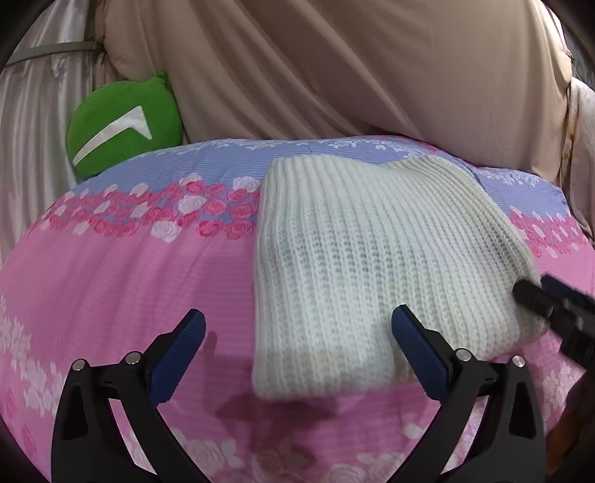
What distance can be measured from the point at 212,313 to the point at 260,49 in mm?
523

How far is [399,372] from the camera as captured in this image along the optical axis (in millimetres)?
95

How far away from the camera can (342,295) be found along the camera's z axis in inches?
4.61

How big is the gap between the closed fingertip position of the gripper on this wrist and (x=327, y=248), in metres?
0.036

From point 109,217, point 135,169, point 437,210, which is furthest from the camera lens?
point 135,169

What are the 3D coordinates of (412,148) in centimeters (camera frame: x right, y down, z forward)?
(25.2, -20.2, 42.3)

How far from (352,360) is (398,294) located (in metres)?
0.045

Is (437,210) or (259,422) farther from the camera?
(437,210)

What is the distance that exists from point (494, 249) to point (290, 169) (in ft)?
0.613

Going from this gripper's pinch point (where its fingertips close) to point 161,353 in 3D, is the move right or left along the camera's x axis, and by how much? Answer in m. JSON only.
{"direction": "left", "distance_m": 0.050}

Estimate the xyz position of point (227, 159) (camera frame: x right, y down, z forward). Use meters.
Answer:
(-0.113, -0.136, 0.353)

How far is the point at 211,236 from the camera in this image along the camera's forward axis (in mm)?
225

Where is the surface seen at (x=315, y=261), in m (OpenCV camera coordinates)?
(0.011, 0.010, 0.128)

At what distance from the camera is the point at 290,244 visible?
0.135 meters

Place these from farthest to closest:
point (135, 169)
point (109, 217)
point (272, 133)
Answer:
point (272, 133), point (135, 169), point (109, 217)

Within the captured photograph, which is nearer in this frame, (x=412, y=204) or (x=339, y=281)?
(x=339, y=281)

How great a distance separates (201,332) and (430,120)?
1.936 ft

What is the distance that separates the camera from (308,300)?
0.115 m

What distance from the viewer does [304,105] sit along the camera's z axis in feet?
1.554

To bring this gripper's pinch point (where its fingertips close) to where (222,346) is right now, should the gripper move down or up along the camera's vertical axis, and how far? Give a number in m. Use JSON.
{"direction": "down", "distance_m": 0.034}

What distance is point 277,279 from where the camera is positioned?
126mm

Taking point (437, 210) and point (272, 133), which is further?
point (272, 133)

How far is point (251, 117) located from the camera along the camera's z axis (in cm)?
50.5

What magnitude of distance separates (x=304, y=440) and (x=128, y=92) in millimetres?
729

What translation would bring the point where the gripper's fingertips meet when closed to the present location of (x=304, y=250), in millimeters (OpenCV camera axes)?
(5, -30, 1)

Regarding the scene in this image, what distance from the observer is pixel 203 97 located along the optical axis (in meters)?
0.458

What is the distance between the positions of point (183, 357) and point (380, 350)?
0.092m
